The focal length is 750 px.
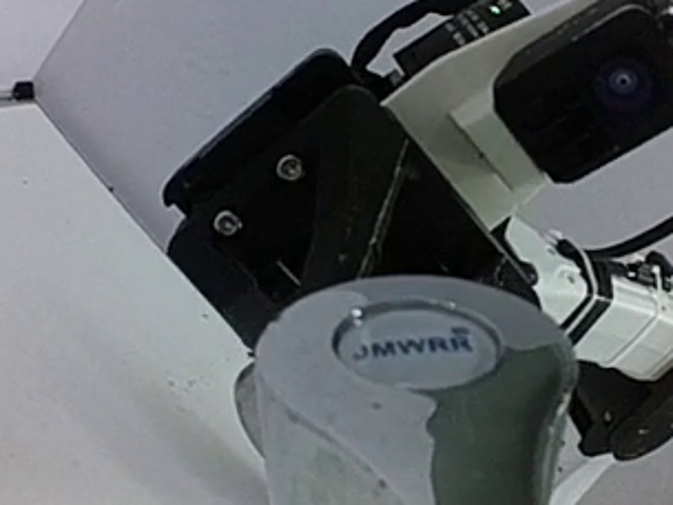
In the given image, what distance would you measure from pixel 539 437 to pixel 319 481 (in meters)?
0.020

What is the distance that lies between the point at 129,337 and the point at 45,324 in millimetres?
99

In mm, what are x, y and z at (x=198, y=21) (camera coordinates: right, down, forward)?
(-170, -275, 868)

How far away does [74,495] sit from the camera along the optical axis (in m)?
0.583

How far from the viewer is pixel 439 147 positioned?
0.677 feet

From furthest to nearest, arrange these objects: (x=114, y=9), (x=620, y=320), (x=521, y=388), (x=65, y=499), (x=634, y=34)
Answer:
(x=114, y=9)
(x=65, y=499)
(x=620, y=320)
(x=634, y=34)
(x=521, y=388)

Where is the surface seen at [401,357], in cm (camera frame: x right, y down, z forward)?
(0.6, 1.0, 7.2)

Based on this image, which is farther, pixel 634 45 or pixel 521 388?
pixel 634 45

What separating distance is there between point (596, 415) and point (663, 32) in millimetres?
386

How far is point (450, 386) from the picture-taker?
0.069 m

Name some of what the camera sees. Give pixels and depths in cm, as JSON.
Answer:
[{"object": "silver faucet", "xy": [412, 424], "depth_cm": 6.4}]

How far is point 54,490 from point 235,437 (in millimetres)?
237

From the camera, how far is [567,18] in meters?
0.180

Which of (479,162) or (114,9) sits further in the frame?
(114,9)

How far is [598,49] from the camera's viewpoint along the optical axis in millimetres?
170

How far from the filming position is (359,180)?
160mm

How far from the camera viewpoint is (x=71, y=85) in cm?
95.2

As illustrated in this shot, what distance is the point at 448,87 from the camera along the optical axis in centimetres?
20.0
